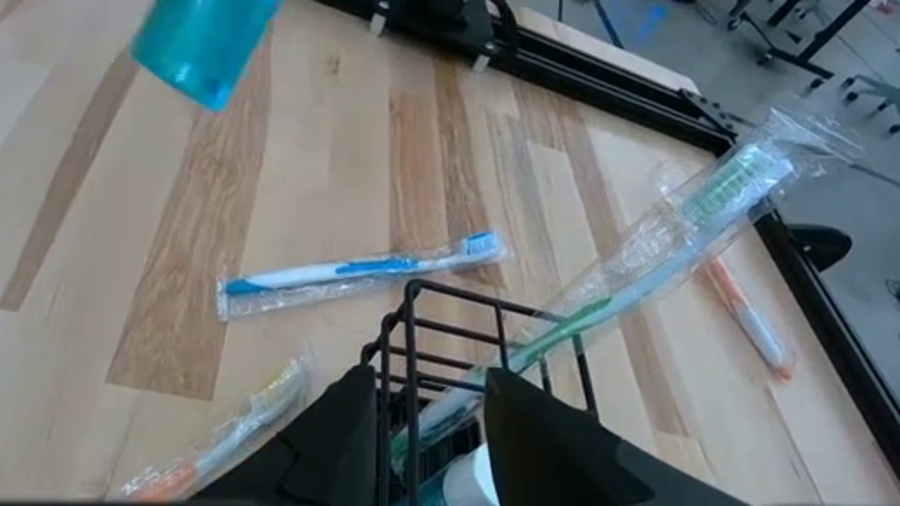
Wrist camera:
Quick one: tapping the white cap at 468,480 to move it nearer the blue-liquid bottle at 210,14. left or right side, as seen in the image? Answer: right
If someone who confuses left with right were asked to point at the object on the left here, which would they point at, the white cap at 468,480 or the blue-liquid bottle at 210,14? Answer: the white cap
Discarding the one that sits lower in the picture, which of the blue-liquid bottle at 210,14 or the white cap at 468,480 is kept? Answer: the blue-liquid bottle
Reading the image from its top edge downward, does the white cap at 468,480 come after the blue-liquid bottle at 210,14? Answer: yes
